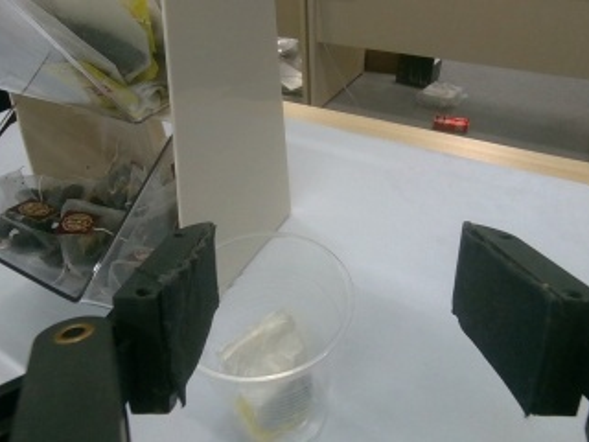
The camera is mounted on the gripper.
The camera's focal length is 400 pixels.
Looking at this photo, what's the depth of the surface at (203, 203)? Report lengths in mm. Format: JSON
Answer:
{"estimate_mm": 220}
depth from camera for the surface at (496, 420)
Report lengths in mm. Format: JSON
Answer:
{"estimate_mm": 199}
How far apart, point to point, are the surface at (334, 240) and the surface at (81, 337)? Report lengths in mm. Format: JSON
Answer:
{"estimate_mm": 247}
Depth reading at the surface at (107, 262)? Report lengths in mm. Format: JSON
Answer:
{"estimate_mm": 183}
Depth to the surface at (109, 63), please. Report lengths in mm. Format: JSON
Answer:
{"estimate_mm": 159}
